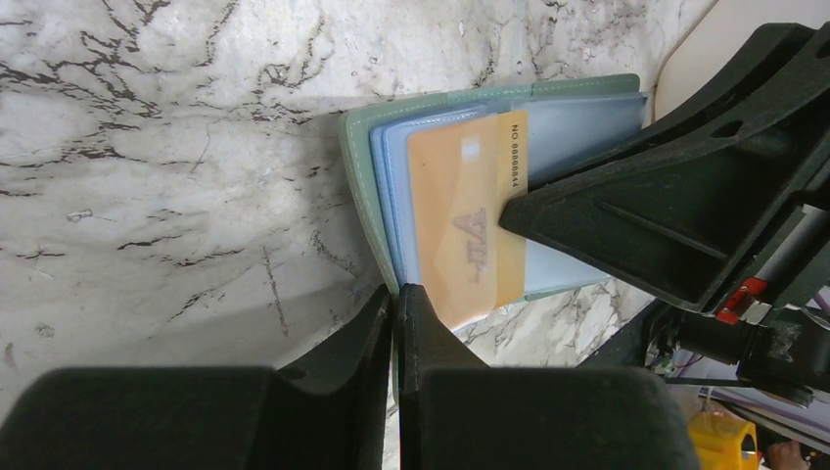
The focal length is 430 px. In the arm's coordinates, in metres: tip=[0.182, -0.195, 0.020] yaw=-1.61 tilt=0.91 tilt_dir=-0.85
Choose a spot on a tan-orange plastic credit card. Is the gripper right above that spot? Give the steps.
Tan-orange plastic credit card: pixel (465, 162)
Spot straight below the gripper: (375, 282)
Gap right in the image ≈ 0.028 m
Gap up in the image ≈ 0.043 m
Image right, in the arm's axes = (cos(yaw), sin(yaw)) = (cos(-1.61), sin(-1.61)) = (-0.039, -0.999)
Image up, in the arm's axes = (-sin(yaw), cos(yaw)) = (0.999, -0.039)
Move = gap right × image right + gap up × image up = 0.028 × (-0.039, -0.999) + 0.043 × (0.999, -0.039) = (0.042, -0.030) m
Goal = tip + move = (0.182, -0.195) + (0.042, -0.030) = (0.224, -0.225) m
Length of the move = √(0.042² + (-0.030)²) = 0.052 m
Lined up (within 0.02 m)? 0.052 ≥ 0.02, so no
